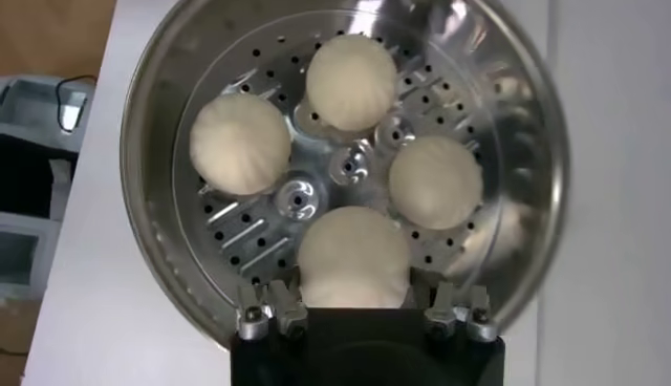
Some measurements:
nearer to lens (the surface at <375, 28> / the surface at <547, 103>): The surface at <547, 103>.
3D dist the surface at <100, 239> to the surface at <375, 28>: 38.1 centimetres.
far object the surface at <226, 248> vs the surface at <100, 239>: The surface at <100, 239>.
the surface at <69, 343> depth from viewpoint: 37.8 centimetres.
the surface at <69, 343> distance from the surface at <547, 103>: 52.2 centimetres.
